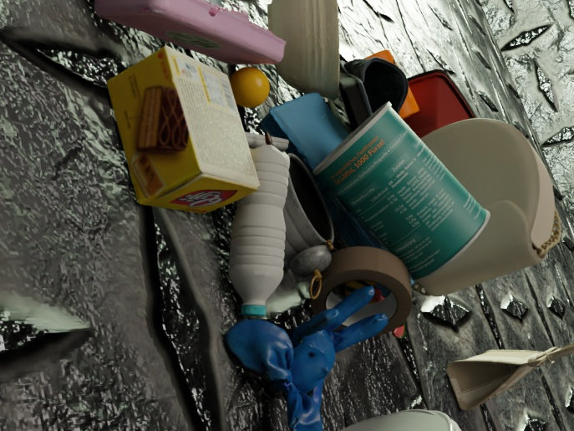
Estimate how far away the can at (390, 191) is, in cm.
73.7
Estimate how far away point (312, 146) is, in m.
0.808
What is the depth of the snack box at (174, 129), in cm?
58.8
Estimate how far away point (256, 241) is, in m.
0.601
